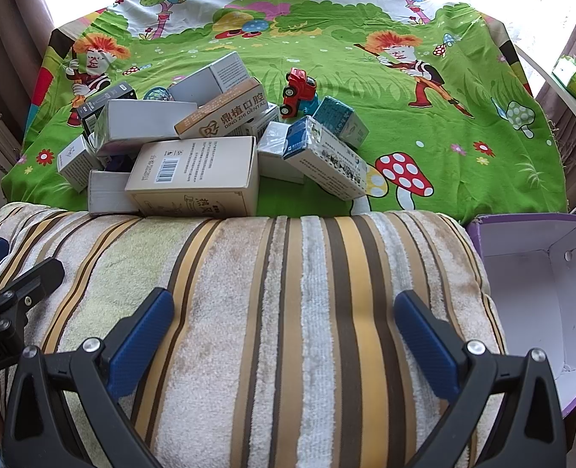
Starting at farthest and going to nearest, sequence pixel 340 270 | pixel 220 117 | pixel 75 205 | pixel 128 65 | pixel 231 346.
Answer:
pixel 128 65 > pixel 75 205 > pixel 220 117 > pixel 340 270 > pixel 231 346

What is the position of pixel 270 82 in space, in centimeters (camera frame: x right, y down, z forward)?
(-2.3, -20.2, 30.9)

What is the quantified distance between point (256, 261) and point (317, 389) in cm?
6.2

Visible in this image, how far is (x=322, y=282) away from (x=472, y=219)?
0.632 ft

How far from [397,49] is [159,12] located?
0.538 meters

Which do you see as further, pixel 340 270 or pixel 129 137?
pixel 129 137

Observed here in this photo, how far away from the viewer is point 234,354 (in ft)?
0.286

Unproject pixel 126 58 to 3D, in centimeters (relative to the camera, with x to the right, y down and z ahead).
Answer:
(-32.8, -34.5, 36.3)

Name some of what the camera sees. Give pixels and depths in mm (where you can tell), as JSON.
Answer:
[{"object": "red toy car", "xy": [298, 90], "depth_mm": 238}, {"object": "empty purple-edged box", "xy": [544, 302]}]

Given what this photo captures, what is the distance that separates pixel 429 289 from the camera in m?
0.110

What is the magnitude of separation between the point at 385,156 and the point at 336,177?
0.296ft

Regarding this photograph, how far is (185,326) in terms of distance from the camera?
3.78 inches

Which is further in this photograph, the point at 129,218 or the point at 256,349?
the point at 129,218

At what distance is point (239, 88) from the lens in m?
0.185

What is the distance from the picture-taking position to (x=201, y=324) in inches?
3.79

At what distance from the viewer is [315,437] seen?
65mm

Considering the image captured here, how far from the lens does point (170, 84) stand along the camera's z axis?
1.055 feet

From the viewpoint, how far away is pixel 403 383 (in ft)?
0.260
